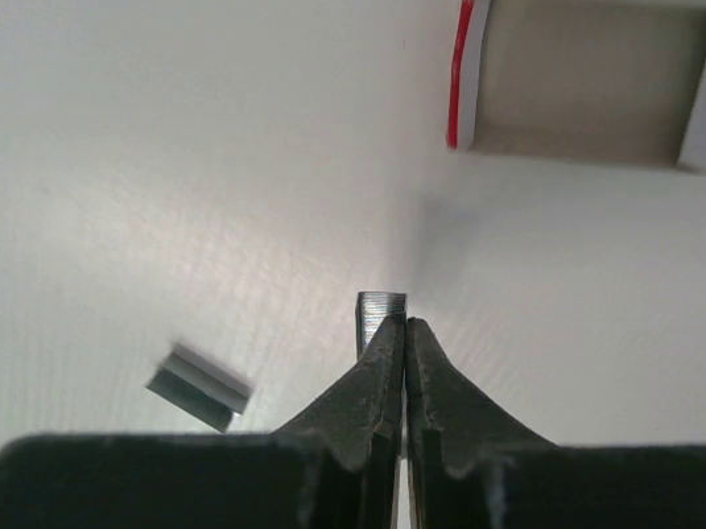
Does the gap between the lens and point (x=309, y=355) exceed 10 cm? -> yep
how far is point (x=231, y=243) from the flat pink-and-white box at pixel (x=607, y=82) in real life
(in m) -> The Euclidean distance from the flat pink-and-white box at pixel (x=607, y=82) to point (x=231, y=243) measures 0.114 m.
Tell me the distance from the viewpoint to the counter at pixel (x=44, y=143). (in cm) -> From the viewpoint of this photo, the counter at pixel (x=44, y=143) is 17.0 cm away.
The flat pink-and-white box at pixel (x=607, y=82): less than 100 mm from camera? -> nope
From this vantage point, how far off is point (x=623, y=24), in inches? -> Point (x=623, y=24) sits 5.1 in from the camera.
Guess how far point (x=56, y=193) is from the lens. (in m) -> Along the camera's viewing axis, point (x=56, y=193) is 0.177 m out.
